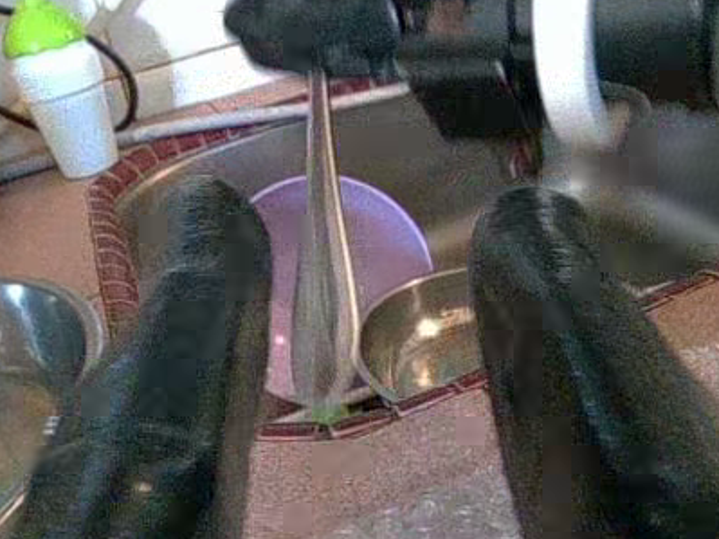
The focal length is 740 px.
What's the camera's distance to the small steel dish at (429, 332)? ~42.2 centimeters
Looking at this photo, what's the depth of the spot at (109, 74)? ~52.0 centimeters
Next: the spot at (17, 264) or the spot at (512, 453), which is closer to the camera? the spot at (512, 453)
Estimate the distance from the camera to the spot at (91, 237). ~37.7 centimeters
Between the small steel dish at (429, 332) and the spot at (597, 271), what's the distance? ~34.0 centimeters
